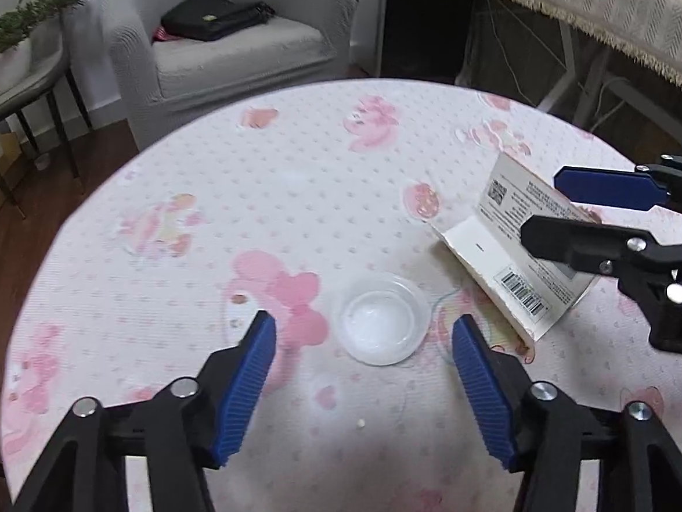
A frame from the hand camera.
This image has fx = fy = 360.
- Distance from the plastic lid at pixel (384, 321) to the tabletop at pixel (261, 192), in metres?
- 0.105 m
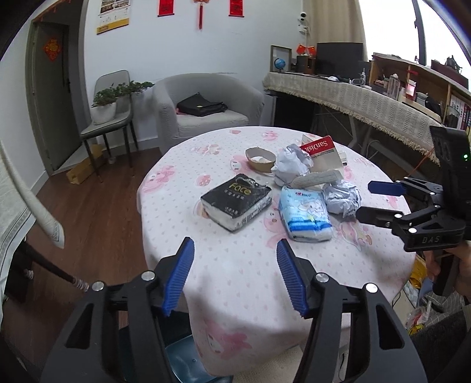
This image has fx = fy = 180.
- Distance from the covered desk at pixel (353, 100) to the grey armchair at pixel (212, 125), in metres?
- 0.859 m
